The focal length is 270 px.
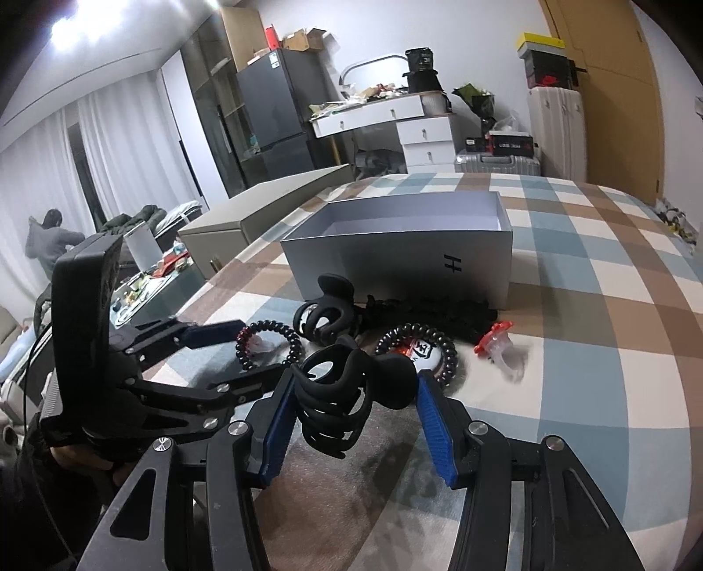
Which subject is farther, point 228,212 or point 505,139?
point 505,139

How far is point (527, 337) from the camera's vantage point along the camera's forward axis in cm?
15.8

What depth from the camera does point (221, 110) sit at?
5.964 ft

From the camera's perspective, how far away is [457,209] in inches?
9.34

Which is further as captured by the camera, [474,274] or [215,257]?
[215,257]

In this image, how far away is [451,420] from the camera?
7.9 centimetres

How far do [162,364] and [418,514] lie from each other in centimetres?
27.2

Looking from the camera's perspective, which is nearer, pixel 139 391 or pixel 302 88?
pixel 139 391

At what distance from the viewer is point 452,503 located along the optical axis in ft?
0.311

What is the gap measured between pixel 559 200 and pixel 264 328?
455 millimetres

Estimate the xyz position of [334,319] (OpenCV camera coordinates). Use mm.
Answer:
(-18, 10, 189)

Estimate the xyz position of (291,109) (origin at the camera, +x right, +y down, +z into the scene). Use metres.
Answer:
(-0.498, -1.425, 1.544)

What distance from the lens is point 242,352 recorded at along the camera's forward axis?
18.8 centimetres

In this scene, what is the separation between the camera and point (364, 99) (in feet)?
4.581

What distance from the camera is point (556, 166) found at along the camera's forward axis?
3.438ft

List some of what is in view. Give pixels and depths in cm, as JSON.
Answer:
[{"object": "open grey box", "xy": [440, 233], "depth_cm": 16.6}, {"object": "white badge", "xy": [422, 349], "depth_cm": 16.8}, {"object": "black scrunchie", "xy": [440, 312], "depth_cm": 18.0}]

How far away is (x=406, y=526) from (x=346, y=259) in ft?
0.603

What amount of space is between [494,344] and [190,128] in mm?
3284
